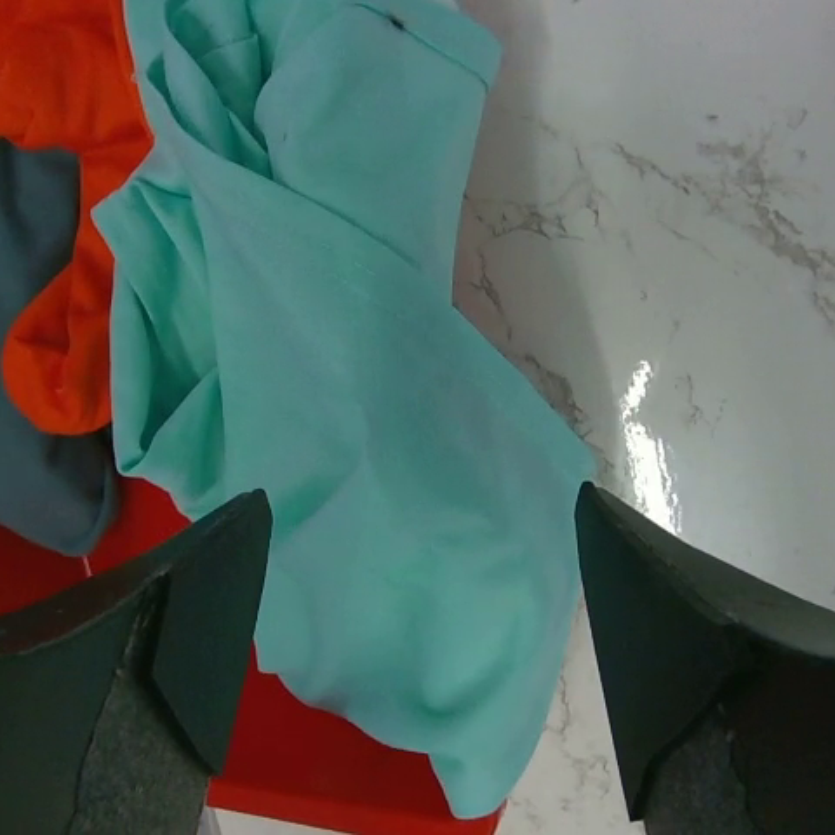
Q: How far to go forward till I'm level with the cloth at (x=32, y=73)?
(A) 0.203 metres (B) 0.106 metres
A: (A)
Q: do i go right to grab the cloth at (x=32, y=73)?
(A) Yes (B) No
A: (B)
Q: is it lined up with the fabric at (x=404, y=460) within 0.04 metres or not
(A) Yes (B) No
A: (A)
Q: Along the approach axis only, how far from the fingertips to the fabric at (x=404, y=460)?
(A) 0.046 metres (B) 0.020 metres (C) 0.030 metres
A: (C)
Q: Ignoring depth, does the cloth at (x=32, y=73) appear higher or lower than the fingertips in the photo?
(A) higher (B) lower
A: (A)
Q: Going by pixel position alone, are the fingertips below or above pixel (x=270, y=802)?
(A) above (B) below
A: (A)
